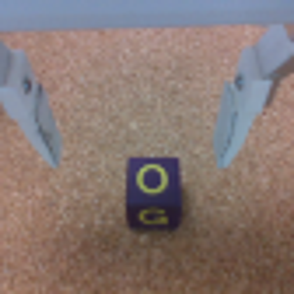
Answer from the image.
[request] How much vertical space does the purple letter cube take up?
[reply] 34 mm
